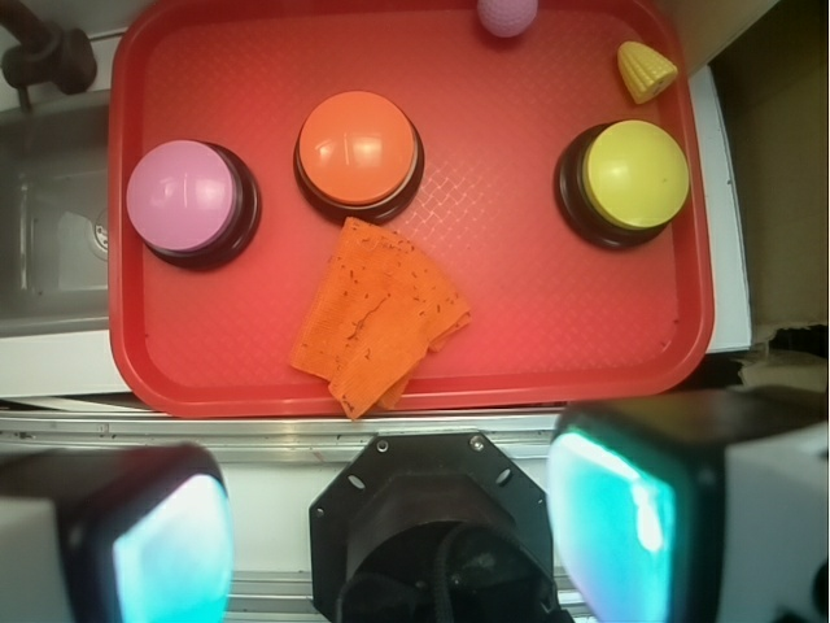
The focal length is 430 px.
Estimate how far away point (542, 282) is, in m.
0.295
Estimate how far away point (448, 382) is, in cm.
28.7
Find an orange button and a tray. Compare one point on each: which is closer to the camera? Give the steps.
Orange button: at (359, 147), depth ~ 26.2 cm
Tray: at (144, 77), depth ~ 29.2 cm
Comparison: 26.2 < 29.2
Closer to the camera: orange button
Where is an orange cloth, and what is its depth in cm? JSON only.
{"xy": [376, 317], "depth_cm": 26.7}
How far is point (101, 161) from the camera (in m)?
0.293
